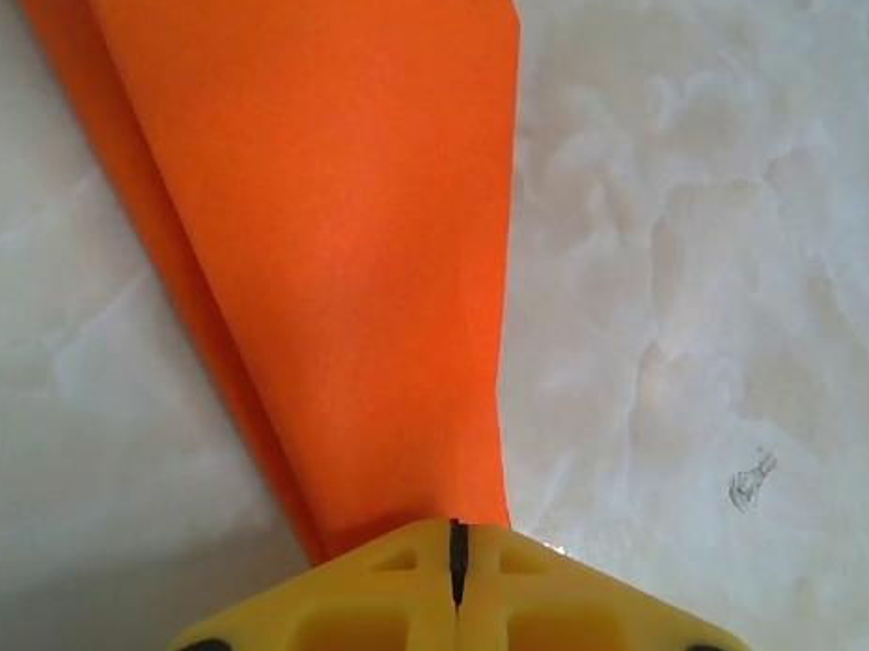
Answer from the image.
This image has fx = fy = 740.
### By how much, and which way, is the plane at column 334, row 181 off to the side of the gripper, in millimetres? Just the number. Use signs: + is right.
-16

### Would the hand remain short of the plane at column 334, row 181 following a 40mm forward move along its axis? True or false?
false

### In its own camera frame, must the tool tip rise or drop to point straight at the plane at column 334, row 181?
up

